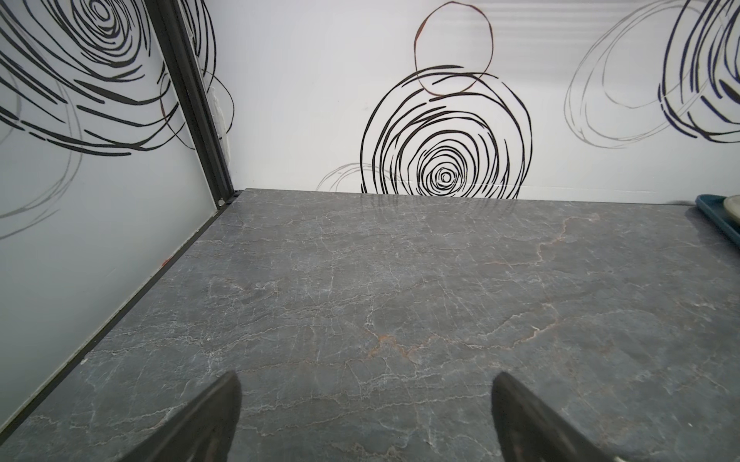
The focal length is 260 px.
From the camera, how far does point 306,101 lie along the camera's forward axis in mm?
450

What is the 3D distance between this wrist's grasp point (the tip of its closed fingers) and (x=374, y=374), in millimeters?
139

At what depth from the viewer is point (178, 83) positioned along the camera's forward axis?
1.336ft

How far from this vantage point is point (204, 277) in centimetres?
30.7

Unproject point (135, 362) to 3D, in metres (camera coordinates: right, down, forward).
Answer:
(-0.202, 0.106, 0.225)

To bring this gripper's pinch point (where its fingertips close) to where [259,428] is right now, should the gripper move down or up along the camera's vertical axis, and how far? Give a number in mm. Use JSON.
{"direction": "down", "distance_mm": 82}

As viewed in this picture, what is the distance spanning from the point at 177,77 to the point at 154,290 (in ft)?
1.033

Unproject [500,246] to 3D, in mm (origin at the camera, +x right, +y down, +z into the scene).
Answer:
(184, 18, 360)

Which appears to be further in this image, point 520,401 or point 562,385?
point 562,385

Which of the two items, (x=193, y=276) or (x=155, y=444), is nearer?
(x=155, y=444)

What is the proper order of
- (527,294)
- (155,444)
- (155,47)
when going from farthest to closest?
1. (155,47)
2. (527,294)
3. (155,444)

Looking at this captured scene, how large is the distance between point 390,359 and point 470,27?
0.442m

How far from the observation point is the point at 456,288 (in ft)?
0.975

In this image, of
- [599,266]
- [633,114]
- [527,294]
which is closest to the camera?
[527,294]

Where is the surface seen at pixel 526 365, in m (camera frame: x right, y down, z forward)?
(0.139, 0.109, 0.227)

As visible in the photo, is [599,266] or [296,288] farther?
[599,266]

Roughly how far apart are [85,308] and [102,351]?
81 millimetres

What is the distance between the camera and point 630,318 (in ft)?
0.873

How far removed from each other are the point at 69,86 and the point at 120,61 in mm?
77

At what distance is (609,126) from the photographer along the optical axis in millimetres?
441

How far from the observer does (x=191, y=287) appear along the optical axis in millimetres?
295

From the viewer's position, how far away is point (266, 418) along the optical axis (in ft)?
0.633

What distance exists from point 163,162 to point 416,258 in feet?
1.305

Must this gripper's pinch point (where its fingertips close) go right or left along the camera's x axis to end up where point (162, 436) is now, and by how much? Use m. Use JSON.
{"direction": "left", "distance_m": 0.051}

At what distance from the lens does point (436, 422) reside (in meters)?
0.192

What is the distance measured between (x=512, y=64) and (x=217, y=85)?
489 millimetres

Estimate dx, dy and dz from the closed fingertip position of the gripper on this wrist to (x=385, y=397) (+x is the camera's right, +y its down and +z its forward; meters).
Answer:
(0.014, 0.072, 0.109)
